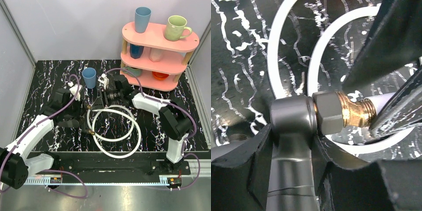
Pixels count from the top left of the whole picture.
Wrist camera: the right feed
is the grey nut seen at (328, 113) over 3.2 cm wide no
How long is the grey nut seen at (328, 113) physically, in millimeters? 27 mm
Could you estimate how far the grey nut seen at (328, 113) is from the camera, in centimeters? 10.4 cm
